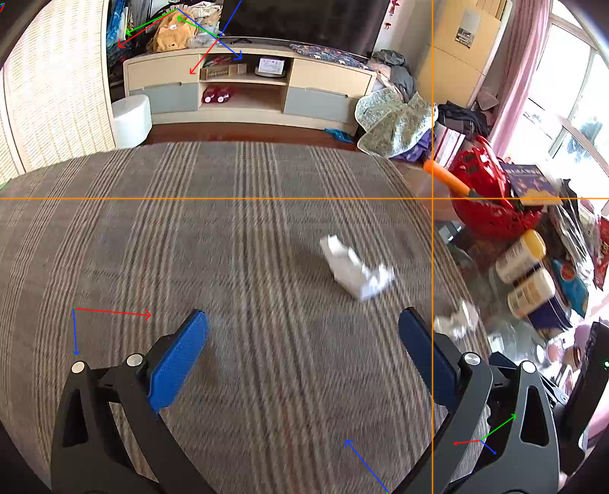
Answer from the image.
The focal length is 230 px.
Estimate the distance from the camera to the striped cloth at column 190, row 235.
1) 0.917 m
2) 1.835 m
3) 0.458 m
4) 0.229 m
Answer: 4)
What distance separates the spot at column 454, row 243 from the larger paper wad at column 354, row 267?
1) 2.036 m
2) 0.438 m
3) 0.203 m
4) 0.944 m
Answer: 2)
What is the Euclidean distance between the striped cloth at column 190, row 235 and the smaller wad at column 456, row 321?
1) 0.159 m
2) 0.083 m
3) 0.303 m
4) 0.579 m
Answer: 3)
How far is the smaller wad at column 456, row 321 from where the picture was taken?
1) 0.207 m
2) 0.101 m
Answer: 1)
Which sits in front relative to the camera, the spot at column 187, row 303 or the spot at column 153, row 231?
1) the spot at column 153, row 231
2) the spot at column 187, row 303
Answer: 2)
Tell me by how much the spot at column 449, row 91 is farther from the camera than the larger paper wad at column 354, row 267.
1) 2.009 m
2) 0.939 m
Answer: 2)
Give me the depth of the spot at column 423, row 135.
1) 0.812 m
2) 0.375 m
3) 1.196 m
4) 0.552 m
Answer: 3)
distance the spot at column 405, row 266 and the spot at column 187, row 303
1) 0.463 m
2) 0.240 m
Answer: 2)
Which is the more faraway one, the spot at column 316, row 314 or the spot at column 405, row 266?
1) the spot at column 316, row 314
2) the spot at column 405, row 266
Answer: 2)
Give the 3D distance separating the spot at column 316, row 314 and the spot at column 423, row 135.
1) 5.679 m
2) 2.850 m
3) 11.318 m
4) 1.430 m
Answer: 4)
